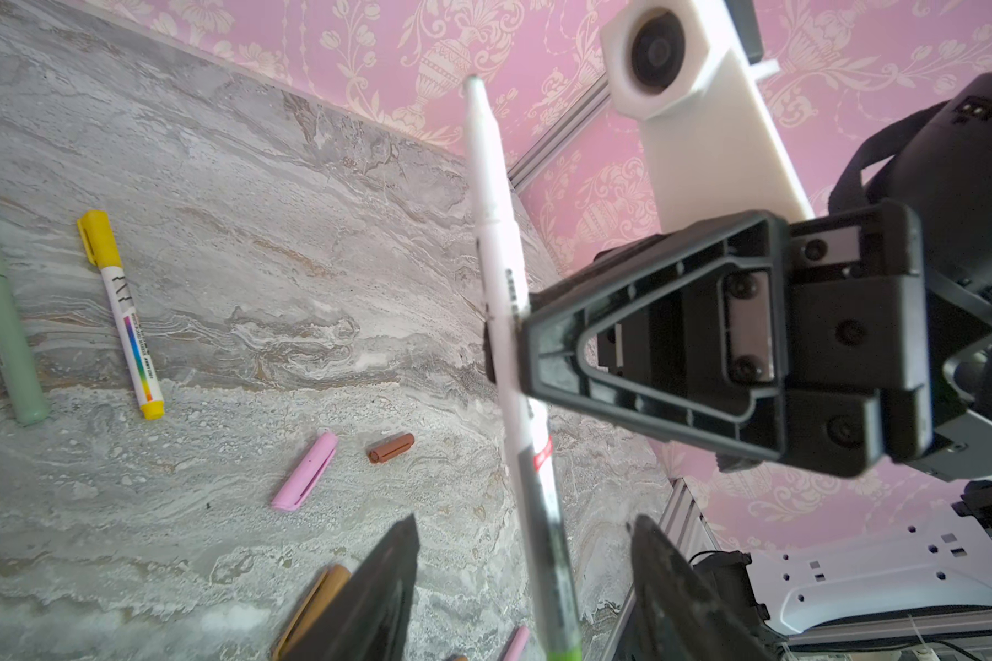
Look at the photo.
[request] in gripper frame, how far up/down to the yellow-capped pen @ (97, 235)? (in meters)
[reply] Shift 0.026 m up.
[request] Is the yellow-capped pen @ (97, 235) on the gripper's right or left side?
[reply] Left.
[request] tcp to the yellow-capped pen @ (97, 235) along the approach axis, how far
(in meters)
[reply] I'd say 0.186 m.
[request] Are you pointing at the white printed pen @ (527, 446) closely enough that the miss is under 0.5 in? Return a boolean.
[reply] false
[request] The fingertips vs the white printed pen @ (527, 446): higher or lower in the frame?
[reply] In the frame, the fingertips appear lower than the white printed pen @ (527, 446).
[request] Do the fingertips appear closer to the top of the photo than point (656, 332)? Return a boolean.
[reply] False.
